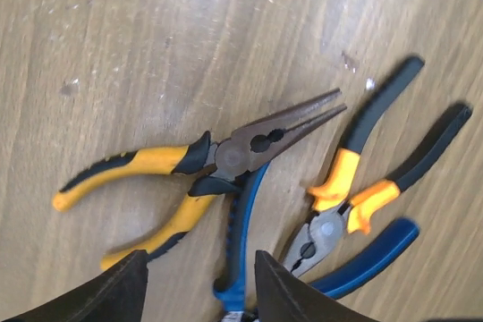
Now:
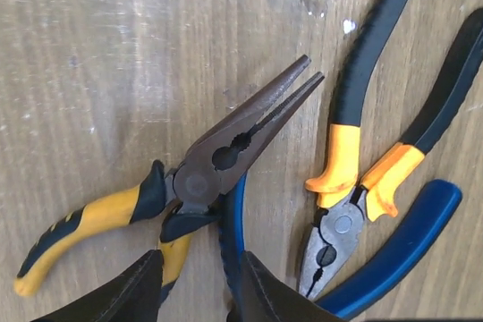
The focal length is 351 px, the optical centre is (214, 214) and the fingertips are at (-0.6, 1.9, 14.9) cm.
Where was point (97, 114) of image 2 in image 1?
[170, 86]
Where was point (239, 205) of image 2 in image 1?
[256, 185]
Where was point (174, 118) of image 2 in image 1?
[226, 108]
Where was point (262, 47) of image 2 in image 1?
[305, 78]
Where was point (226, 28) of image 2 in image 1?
[285, 56]
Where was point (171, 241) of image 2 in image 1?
[197, 196]
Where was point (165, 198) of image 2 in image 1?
[205, 161]
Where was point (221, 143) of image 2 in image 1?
[261, 131]
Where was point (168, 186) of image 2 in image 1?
[211, 152]
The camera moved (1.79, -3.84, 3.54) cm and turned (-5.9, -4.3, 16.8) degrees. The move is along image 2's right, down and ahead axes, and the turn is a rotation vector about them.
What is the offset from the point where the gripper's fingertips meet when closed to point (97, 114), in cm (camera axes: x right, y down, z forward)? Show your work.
In image 1: (170, 86)
Lens distortion: small
With the camera's turn undone = (170, 86) rotated by (5.9, 4.3, -16.8) degrees = (153, 61)
Disparity in x = 153 - 97 = 56 px
Pixels from centre = 153 - 214 = -61 px
Depth = (focal length * move right - pixels from centre * move ahead) / disparity = (351 * 1.79 - (-61) * 3.54) / 56 = (628.29 - (-215.94)) / 56 = 844.23 / 56 = 15.1 cm
Right of the camera = (x - centre x) * depth / focal length = (97 - 214) * 15.1 / 351 = -5.0 cm
Down from the camera = (y - centre y) * depth / focal length = (114 - 214) * 15.1 / 351 = -4.3 cm
From the fingertips = (right, down, depth) - fingertips = (-5.0, -4.3, 15.1) - (-0.6, 1.9, 14.9) = (-4.4, -6.2, 0.2) cm
Is that point where the fingertips would close? no
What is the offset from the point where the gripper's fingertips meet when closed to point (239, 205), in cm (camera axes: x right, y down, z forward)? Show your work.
In image 1: (256, 185)
Lens distortion: small
With the camera's turn undone = (256, 185) rotated by (5.9, 4.3, -16.8) degrees = (268, 133)
Disparity in y = 133 - 205 = -72 px
Pixels from centre = 133 - 214 = -81 px
Depth = (focal length * move down - pixels from centre * move ahead) / disparity = (351 * (-3.84) - (-81) * 3.54) / (-72) = (-1347.84 - (-286.74)) / (-72) = -1061.1 / (-72) = 14.7 cm
Right of the camera = (x - centre x) * depth / focal length = (239 - 214) * 14.7 / 351 = 1.0 cm
Down from the camera = (y - centre y) * depth / focal length = (205 - 214) * 14.7 / 351 = -0.4 cm
From the fingertips = (right, down, depth) - fingertips = (1.0, -0.4, 14.7) - (-0.6, 1.9, 14.9) = (1.6, -2.3, -0.2) cm
Is that point where the fingertips would close? no
